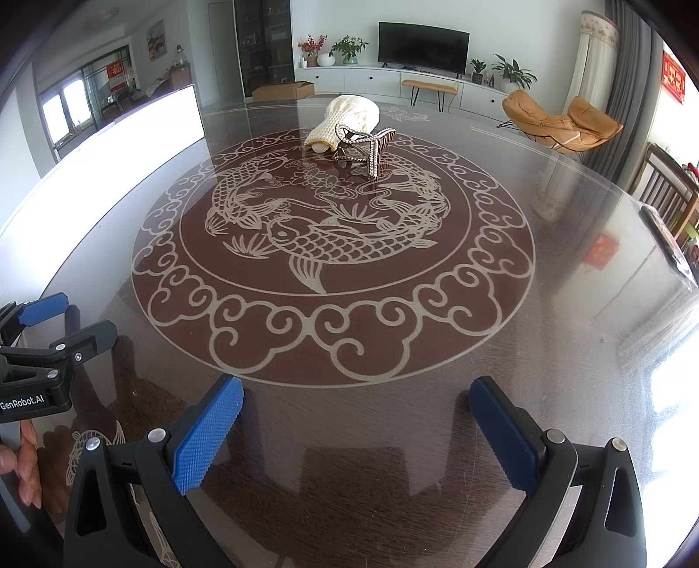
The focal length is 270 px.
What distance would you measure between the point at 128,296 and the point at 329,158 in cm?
22.5

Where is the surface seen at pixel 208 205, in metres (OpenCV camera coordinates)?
(-0.131, -0.086, 0.206)

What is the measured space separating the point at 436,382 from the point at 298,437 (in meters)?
0.067

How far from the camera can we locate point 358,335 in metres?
0.132

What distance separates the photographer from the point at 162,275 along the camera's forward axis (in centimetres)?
15.8

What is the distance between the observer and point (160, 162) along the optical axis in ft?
0.932

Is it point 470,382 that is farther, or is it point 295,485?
point 470,382

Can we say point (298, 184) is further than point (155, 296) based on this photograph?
Yes

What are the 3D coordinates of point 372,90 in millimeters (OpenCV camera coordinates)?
(186, -2114, 2107)

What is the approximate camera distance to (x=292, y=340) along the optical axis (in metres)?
0.130

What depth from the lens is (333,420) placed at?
0.108 m

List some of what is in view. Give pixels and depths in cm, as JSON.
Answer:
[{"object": "counter", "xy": [568, 306], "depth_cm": 14.2}, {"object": "rhinestone hair clip", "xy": [371, 147], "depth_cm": 21.6}, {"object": "cream knitted glove", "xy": [347, 120], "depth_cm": 24.2}]

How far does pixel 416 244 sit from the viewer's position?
0.171m

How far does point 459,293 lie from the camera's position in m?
0.147

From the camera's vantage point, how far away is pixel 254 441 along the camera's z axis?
10.1 centimetres

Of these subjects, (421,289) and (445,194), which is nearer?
(421,289)

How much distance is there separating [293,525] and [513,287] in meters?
0.176

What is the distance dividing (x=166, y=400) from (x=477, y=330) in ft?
0.554
